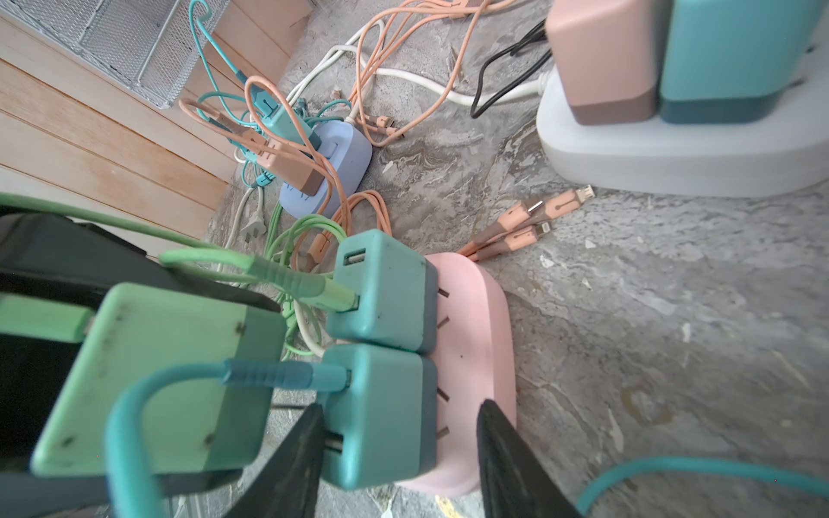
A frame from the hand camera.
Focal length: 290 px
Question: Should a planner that only sees the right half of the picture be able to grasp the mint-green plastic plug cube seen at (156, 358)?
Answer: No

Question: If this photo were mirrored left-to-right, would the pink rounded plastic socket block seen at (475, 314) appear on the left or right of the mint-green plastic plug cube seen at (156, 358)?
Answer: Left

